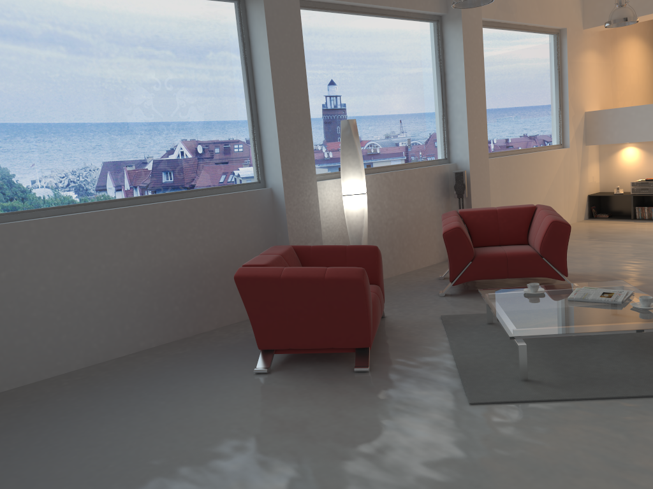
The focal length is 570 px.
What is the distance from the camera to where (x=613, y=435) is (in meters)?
2.74

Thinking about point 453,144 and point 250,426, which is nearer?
point 250,426

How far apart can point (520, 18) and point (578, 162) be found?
2.57 metres

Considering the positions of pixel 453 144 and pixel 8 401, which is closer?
pixel 8 401

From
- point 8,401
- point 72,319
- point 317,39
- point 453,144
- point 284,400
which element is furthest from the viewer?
point 453,144

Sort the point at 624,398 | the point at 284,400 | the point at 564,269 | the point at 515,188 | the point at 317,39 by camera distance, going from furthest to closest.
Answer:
the point at 515,188, the point at 317,39, the point at 564,269, the point at 284,400, the point at 624,398

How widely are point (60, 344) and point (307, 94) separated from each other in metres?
3.05

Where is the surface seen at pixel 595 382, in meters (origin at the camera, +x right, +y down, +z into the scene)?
(1.57, 0.81, 3.30)

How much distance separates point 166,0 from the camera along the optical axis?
479 cm

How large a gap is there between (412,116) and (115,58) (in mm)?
3505

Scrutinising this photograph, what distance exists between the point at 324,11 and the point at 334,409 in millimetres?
4221

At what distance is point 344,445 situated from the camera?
9.49 feet

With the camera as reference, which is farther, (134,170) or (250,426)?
(134,170)

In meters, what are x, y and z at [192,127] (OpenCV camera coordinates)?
(-1.19, -1.04, 5.01)

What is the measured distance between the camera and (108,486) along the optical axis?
272 centimetres

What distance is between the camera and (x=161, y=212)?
475 centimetres

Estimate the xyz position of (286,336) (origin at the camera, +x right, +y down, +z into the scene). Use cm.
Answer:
(-29, 65, 399)

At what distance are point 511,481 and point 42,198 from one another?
374 centimetres

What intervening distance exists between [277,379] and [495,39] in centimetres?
594

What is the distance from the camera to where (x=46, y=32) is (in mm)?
4228

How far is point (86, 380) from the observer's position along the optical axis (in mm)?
4156

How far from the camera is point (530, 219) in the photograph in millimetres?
5848

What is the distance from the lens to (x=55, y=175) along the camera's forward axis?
14.2 feet
